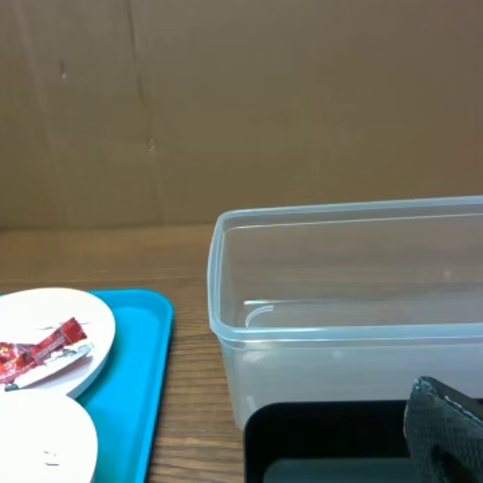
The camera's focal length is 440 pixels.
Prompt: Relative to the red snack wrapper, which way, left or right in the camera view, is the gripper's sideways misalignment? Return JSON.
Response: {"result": "right"}

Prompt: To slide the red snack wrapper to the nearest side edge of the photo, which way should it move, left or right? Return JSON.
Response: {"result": "left"}

